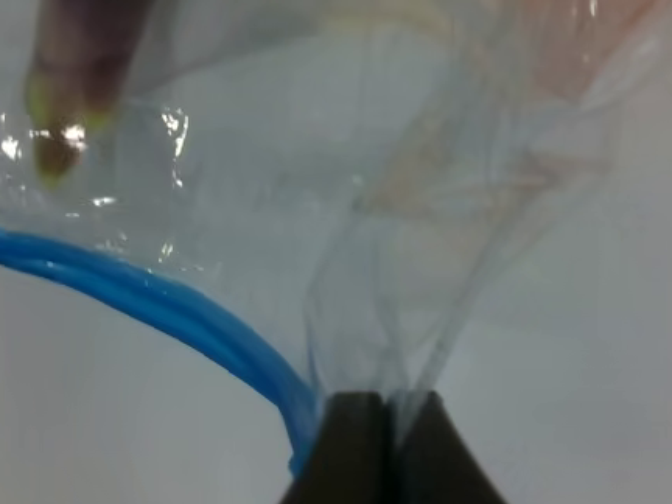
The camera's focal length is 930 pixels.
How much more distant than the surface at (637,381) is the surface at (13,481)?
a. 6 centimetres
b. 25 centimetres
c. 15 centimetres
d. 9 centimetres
c
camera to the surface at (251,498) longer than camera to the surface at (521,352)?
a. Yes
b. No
a
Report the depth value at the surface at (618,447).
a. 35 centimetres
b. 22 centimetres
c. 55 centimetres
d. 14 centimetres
b
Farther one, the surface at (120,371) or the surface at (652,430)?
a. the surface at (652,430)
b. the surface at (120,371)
b
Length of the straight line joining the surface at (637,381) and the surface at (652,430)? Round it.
1 centimetre
